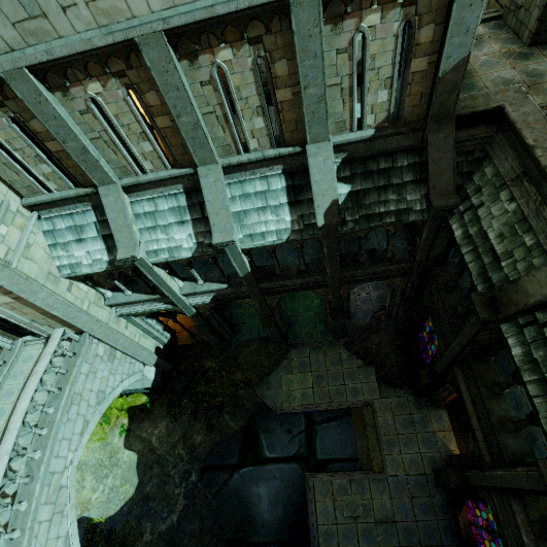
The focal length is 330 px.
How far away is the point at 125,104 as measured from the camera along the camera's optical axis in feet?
27.2

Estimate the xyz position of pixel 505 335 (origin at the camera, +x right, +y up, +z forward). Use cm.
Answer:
(556, -150, 784)

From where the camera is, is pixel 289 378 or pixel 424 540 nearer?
pixel 424 540

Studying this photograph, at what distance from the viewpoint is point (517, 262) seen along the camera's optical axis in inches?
310

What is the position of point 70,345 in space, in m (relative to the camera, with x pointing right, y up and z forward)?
(-8.17, -2.92, 13.26)

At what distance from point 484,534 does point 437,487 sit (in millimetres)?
2062

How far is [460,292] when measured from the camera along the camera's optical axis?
11066mm

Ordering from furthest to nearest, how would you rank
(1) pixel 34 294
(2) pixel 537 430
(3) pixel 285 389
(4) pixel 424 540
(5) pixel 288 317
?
1. (5) pixel 288 317
2. (3) pixel 285 389
3. (4) pixel 424 540
4. (1) pixel 34 294
5. (2) pixel 537 430

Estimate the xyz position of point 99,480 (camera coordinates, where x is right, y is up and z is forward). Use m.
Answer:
(-8.65, -10.30, 16.17)

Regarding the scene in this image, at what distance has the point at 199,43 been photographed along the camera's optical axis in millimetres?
7191

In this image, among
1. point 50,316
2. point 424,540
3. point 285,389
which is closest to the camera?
point 50,316

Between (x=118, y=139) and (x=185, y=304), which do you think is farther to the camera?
(x=185, y=304)

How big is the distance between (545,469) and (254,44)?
1014 centimetres

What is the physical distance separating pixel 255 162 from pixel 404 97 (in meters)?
4.22

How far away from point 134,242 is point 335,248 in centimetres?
653

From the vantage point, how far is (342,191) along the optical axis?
10.1 metres

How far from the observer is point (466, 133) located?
365 inches

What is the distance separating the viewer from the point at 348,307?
16793 mm

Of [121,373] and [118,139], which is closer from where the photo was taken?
[118,139]

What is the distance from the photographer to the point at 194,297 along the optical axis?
13.9 metres

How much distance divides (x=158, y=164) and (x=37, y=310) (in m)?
6.76

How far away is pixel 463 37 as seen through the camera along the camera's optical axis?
7.12 m

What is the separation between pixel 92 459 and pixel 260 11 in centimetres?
1990
